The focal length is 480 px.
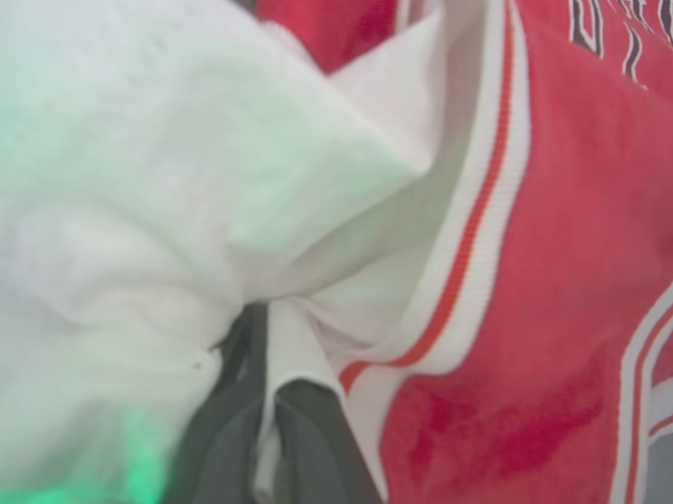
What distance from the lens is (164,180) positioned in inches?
2.49

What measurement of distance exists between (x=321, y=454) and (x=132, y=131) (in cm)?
5.0

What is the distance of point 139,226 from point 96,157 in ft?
0.037

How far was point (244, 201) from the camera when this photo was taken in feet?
0.236

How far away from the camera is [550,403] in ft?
0.402

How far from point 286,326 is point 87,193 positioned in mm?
38

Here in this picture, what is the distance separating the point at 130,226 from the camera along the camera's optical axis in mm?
63

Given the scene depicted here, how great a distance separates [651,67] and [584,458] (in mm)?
142

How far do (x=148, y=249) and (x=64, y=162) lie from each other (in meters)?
0.017

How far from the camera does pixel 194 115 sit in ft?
0.214

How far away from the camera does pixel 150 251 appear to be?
6.7 centimetres

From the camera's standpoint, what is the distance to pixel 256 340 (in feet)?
0.249

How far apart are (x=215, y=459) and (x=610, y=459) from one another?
0.111 metres

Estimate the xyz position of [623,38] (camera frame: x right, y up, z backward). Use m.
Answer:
(0.095, 0.071, -0.165)

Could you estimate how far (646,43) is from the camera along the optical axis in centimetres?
17.9

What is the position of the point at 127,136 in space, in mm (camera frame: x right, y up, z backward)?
(-28, 16, -61)

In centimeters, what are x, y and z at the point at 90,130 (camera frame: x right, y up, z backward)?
(-3.3, 1.6, -5.9)

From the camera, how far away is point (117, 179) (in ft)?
0.197
